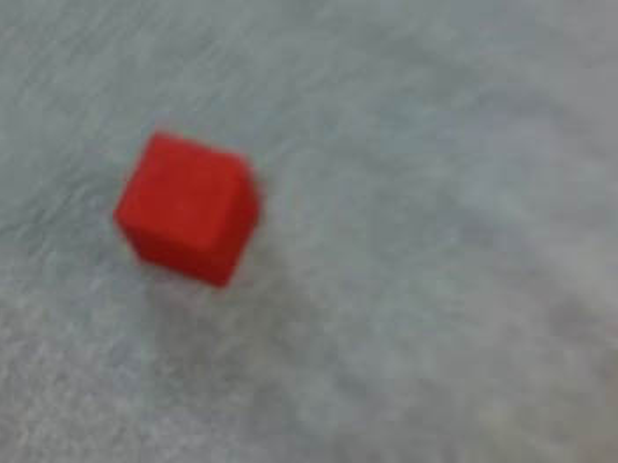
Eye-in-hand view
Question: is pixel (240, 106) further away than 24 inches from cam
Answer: no

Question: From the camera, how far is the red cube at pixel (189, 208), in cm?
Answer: 38.2 centimeters

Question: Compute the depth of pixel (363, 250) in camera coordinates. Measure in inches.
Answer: 16.2 inches

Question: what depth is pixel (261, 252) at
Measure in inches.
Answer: 16.3 inches

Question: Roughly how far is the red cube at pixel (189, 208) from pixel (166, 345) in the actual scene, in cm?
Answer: 5.6 centimeters

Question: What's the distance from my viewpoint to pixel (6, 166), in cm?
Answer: 44.1 centimeters

